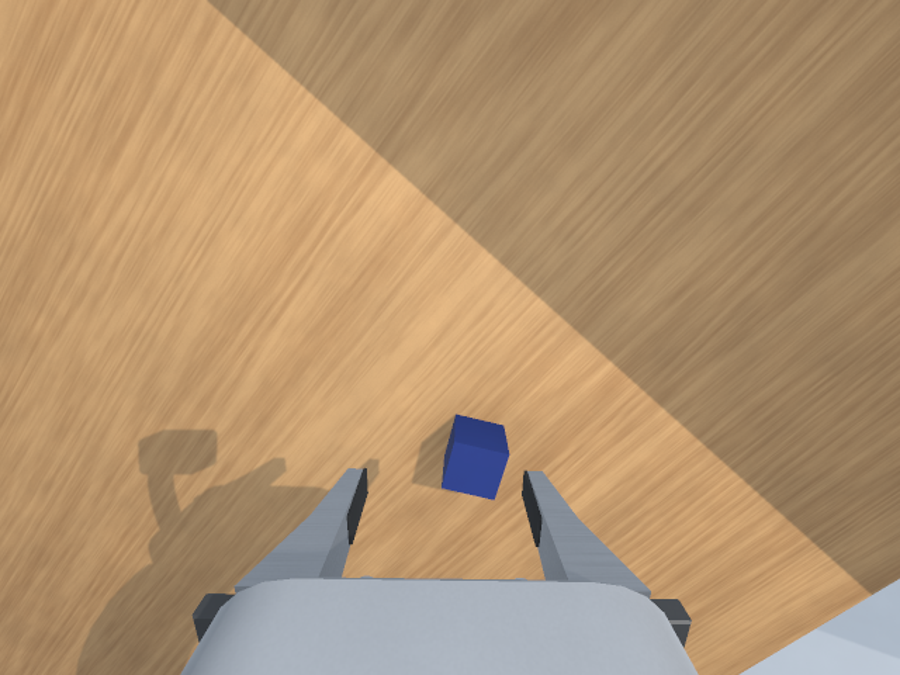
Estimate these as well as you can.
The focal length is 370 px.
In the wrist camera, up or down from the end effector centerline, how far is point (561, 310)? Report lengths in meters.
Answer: 0.038 m up
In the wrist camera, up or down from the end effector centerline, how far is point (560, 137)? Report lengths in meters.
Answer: 0.145 m up
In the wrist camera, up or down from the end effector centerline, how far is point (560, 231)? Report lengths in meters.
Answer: 0.090 m up
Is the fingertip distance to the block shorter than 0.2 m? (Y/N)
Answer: Y
